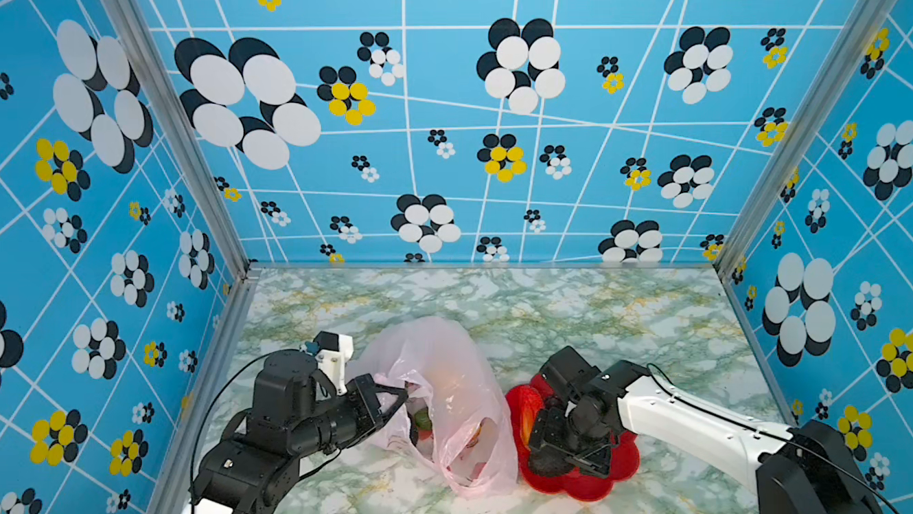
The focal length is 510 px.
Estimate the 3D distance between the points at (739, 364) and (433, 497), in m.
0.687
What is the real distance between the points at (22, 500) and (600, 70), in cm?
109.7
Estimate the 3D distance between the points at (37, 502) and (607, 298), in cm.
107.5
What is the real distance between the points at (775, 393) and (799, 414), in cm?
5.9
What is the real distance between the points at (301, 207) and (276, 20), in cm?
39.3
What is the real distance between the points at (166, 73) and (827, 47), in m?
1.157
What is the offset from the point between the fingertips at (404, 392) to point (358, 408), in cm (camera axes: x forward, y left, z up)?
-9.1, 4.8, -0.5
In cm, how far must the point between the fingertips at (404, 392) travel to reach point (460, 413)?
15.4
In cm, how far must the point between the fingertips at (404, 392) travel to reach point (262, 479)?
25.5
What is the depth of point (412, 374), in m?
0.779
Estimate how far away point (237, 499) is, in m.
0.479
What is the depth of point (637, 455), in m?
0.872
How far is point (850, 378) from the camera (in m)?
0.872
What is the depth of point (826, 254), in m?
0.947
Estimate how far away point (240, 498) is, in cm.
47.9
